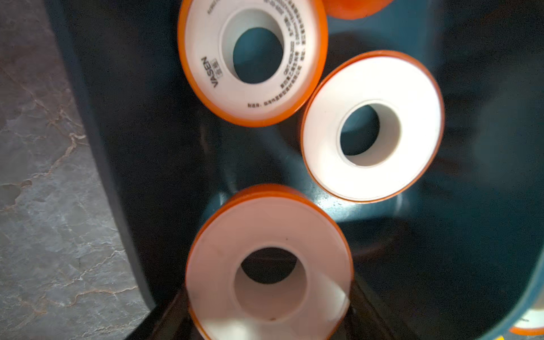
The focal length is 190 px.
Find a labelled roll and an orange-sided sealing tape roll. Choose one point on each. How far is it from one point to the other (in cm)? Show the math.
Labelled roll: pixel (384, 80), depth ≈ 8.9 cm
Orange-sided sealing tape roll: pixel (212, 23), depth ≈ 9.0 cm
Gap in the image plane ≈ 8.4 cm
Depth gap = 9.0 - 8.9 = 0.1 cm
Total distance = √(gap in the image plane² + depth gap²) = √(8.4² + 0.1²) = 8.4 cm
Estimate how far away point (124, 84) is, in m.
0.075
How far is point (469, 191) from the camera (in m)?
0.091
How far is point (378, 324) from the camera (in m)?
0.064
